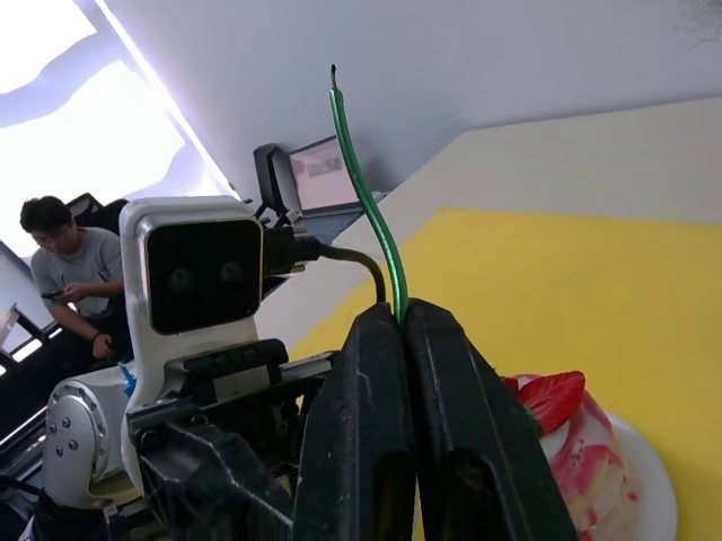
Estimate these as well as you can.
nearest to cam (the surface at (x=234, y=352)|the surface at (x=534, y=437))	The surface at (x=534, y=437).
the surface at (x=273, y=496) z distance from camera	7.9 cm.
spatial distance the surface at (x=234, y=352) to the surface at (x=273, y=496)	8.4 cm.
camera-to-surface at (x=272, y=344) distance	16.5 cm.
